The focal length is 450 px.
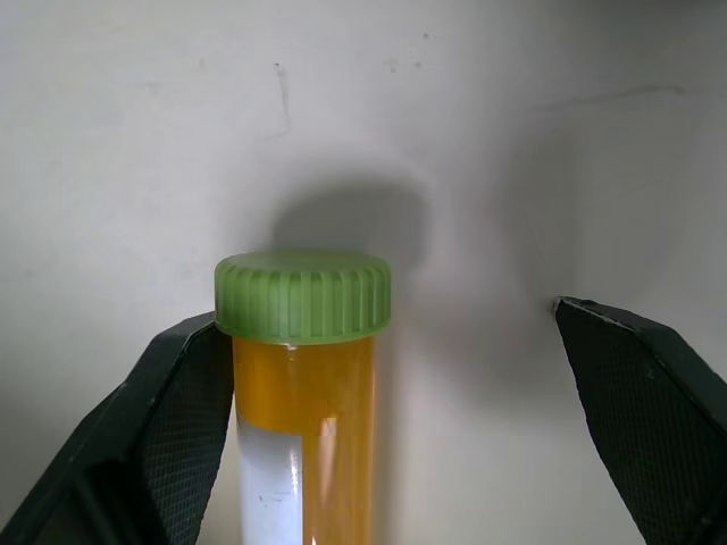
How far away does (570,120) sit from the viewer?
99mm

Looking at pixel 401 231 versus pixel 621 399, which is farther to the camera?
pixel 401 231

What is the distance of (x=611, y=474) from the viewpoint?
0.079 meters

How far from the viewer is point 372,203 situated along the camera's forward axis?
10.4 cm

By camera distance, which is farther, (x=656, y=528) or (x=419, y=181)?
(x=419, y=181)

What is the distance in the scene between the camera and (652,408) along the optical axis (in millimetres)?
68

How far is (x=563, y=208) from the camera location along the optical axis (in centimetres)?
10.2

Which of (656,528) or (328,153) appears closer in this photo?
(656,528)

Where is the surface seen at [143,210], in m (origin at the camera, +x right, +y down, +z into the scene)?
(-0.053, -0.014, 0.111)

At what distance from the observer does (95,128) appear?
10.9cm

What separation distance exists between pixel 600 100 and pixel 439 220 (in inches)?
1.72

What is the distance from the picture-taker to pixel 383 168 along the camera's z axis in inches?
4.05

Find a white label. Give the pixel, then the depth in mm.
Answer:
(269, 495), 89 mm

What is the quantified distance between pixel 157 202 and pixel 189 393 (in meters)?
0.058

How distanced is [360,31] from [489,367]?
0.084 meters

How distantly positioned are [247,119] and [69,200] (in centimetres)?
5.1

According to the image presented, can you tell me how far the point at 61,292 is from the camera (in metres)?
0.118

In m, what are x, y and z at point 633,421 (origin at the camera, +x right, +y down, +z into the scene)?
(0.046, 0.025, 0.072)
